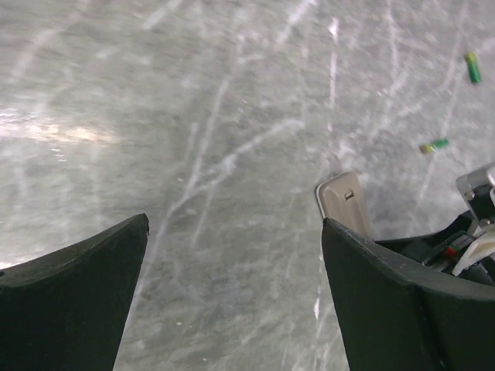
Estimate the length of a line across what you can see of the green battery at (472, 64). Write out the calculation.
Physical span ≈ 4.3 cm
Opposite edges: (469, 53), (477, 83)
Span in pixels = √((477 − 469)² + (83 − 53)²) = 31 px
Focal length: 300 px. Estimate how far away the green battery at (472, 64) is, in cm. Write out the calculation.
Distance = focal length × physical span ÷ span in pixels = 300 × 4.3 ÷ 31 = 41.6 cm
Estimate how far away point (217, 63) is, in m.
0.270
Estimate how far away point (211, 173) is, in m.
0.271
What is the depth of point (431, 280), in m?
0.076
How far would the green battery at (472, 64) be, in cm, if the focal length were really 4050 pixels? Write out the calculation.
Distance = focal length × physical span ÷ span in pixels = 4050 × 4.3 ÷ 31 = 561.8 cm
